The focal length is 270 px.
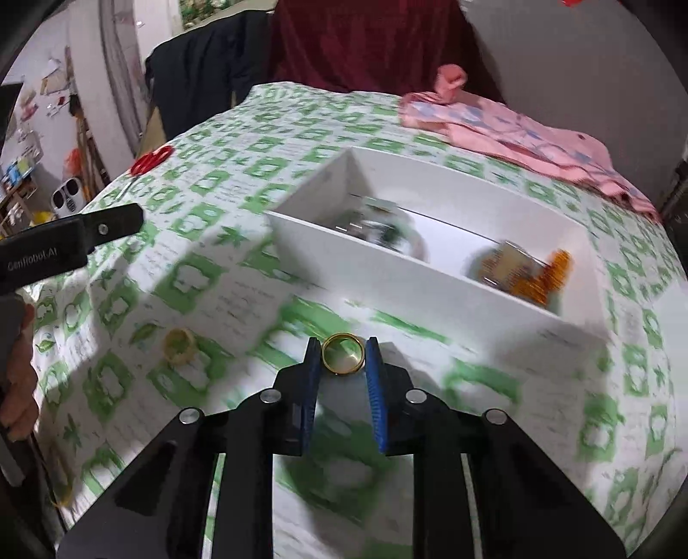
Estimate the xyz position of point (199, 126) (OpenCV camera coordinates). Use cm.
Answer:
(-28.1, -30.6, 39.8)

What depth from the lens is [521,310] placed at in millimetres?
91

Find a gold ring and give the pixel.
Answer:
(343, 354)

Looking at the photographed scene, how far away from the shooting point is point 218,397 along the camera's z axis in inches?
4.37

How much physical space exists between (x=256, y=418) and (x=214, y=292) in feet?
0.351

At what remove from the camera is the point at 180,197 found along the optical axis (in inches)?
8.98

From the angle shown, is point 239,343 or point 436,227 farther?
point 436,227

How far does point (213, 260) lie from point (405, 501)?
18.1 centimetres

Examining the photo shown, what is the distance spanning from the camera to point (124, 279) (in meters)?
0.161

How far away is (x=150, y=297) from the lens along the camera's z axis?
150mm

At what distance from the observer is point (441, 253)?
0.166 metres

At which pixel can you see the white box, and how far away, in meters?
(386, 270), 0.115 meters

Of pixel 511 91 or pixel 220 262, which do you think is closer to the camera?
pixel 220 262

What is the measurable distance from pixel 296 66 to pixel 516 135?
1.677 ft

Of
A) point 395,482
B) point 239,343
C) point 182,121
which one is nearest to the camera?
point 395,482

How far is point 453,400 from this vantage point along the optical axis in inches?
4.23

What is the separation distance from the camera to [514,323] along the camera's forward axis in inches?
3.83

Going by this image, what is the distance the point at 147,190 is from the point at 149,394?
27.0 cm

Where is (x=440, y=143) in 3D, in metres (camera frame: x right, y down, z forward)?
(0.122, -0.170, 0.278)
